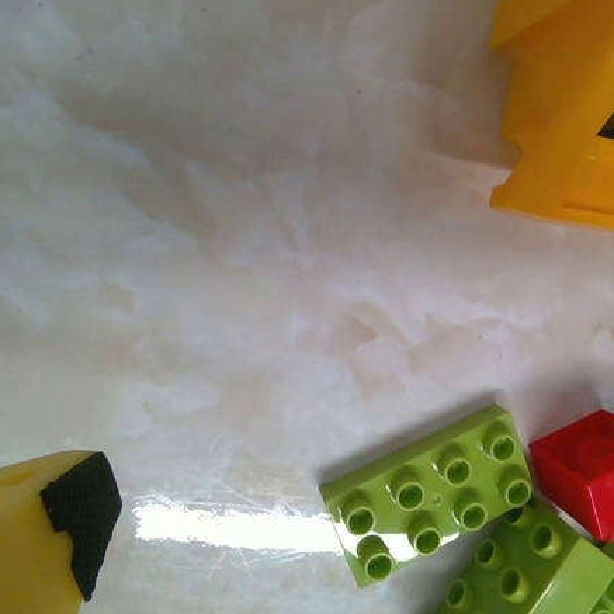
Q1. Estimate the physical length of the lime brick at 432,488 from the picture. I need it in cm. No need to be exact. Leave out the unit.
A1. 6

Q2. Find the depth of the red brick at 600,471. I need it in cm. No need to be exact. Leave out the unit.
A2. 16

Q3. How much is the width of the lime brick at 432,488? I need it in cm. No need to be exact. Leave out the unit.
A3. 3

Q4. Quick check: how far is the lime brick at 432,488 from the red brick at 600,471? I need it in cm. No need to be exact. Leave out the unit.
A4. 5

